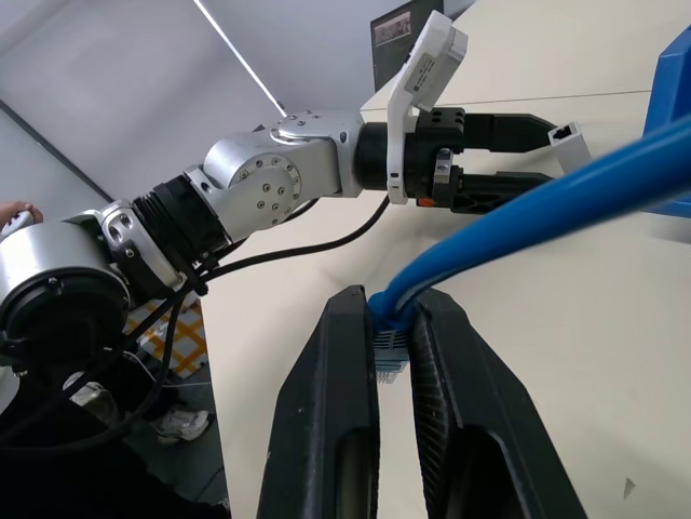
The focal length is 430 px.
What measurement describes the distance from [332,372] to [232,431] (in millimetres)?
283

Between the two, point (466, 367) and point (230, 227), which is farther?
point (230, 227)

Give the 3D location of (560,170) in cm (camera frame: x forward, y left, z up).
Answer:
(28.5, -14.7, 6.2)

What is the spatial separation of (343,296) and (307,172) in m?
0.205

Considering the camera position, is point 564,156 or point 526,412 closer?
point 526,412

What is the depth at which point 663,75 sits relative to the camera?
0.189m

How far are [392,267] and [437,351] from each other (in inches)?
10.20

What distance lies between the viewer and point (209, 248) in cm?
27.6

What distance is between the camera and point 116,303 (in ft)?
0.800

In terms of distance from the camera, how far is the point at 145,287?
0.264 meters

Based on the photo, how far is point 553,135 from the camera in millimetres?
249

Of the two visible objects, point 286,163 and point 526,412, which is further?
point 286,163

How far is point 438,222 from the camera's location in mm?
329

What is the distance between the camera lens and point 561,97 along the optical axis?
1.106 ft

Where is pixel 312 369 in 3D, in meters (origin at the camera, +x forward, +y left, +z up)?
(0.068, 0.005, -0.017)

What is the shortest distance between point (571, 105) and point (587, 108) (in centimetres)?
1.6

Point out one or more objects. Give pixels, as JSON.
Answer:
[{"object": "blue cable", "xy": [561, 199]}]

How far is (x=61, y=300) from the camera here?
0.220m
